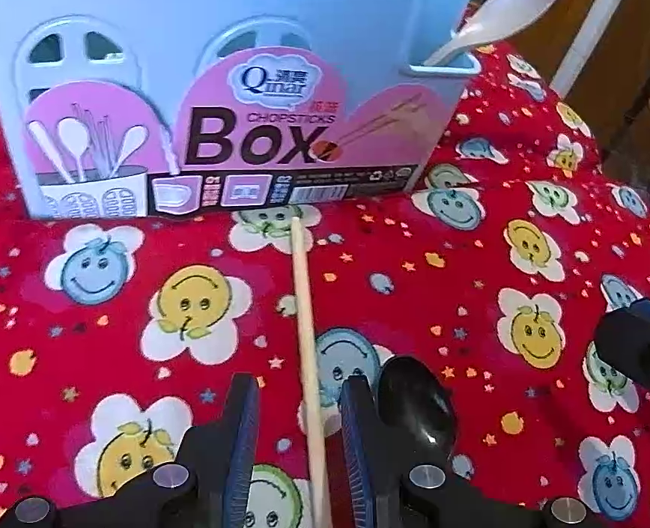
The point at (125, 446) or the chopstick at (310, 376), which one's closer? point at (125, 446)
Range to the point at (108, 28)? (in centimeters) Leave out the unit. 11.1
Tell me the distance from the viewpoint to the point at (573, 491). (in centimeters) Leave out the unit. 14.0
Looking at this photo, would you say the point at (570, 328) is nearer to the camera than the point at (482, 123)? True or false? True.
